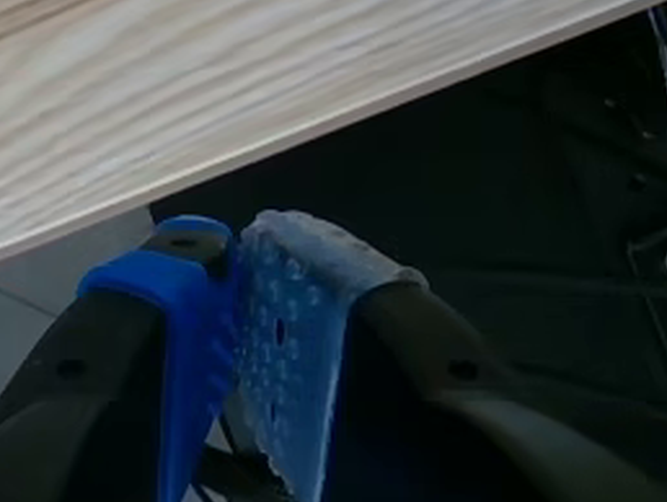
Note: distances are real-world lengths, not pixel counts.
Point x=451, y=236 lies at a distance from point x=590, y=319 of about 6 centimetres.
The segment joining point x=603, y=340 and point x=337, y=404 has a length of 31 centimetres.
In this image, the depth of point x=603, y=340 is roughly 39 centimetres.
